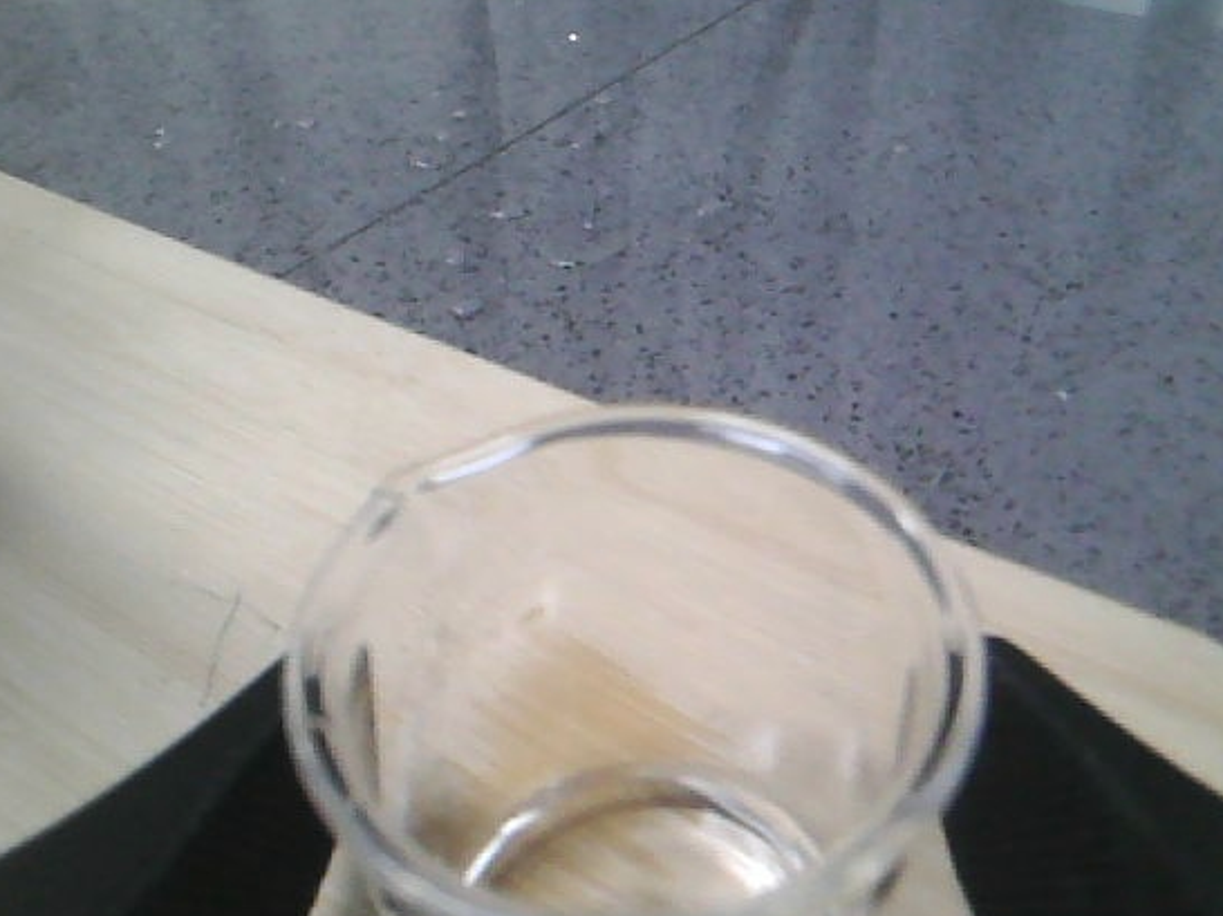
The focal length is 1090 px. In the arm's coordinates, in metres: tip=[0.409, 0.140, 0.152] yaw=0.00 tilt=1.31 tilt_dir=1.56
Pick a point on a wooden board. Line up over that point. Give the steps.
Wooden board: pixel (137, 417)
Going straight down, the gripper lands at: (665, 833)
Gap right in the picture ≈ -0.089 m
Gap up in the picture ≈ 0.081 m
Picture right, in the arm's axes = (cos(yaw), sin(yaw)) = (cos(0.00), sin(0.00)) = (1.000, 0.000)
Picture up, in the arm's axes = (-sin(yaw), cos(yaw)) = (0.000, 1.000)
Move = gap right * picture right + gap up * picture up = -0.089 * (1.000, 0.000) + 0.081 * (0.000, 1.000) = (-0.089, 0.081) m
Target = tip + move = (0.409, 0.140) + (-0.089, 0.081) = (0.320, 0.221) m
Length of the move = sqrt((-0.089)^2 + 0.081^2) = 0.120 m
Lined up to begin with (within 0.02 m)? 0.120 >= 0.02, so no
